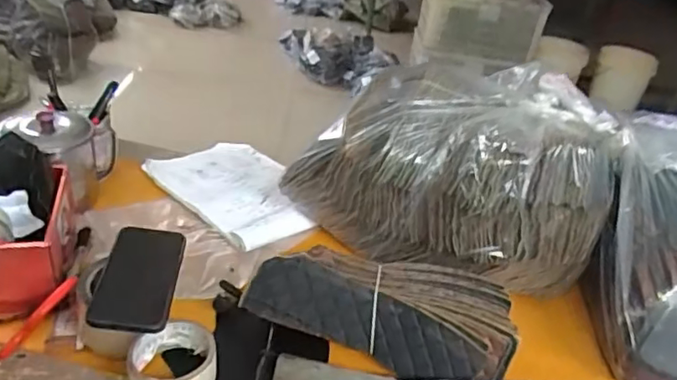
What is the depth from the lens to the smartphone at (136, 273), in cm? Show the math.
Edge pixels: (148, 229), (122, 331)
Physical size parallel to the image plane ~ 11.4 cm
Size in pixels = sqrt((148 - 122)**2 + (331 - 229)**2) = 105 px
Focal length ~ 580 px
Distance = focal length * physical size / size in pixels = 580 * 11.4 / 105 = 63.0 cm
